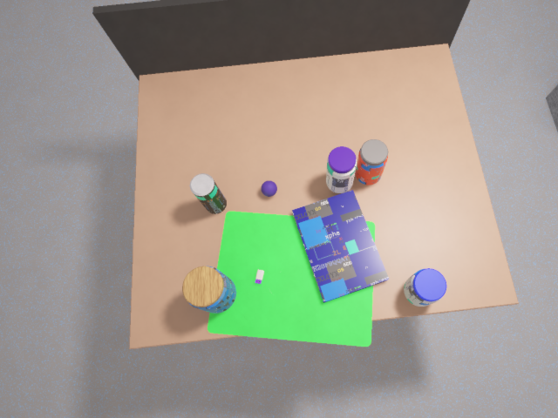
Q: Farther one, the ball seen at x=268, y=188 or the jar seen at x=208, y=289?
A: The ball
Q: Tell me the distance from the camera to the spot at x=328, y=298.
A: Roughly 890 millimeters
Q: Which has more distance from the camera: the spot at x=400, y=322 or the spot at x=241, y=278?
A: The spot at x=400, y=322
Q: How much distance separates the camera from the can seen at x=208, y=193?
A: Roughly 880 millimeters
